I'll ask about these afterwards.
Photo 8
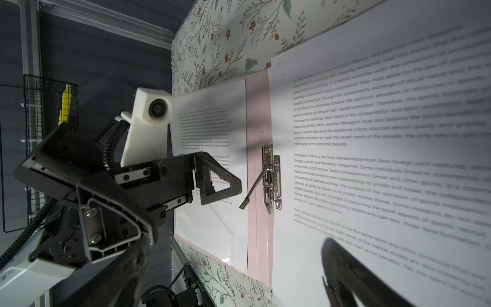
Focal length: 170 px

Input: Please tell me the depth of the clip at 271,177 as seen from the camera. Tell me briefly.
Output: 250 mm from the camera.
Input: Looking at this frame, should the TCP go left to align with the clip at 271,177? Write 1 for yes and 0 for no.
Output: 0
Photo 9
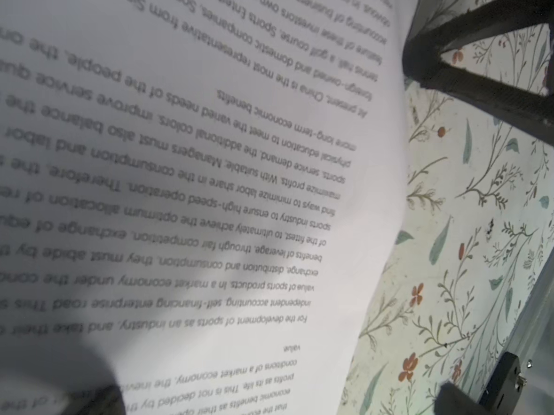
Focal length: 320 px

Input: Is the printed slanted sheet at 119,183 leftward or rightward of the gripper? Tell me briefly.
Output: Easy: left.
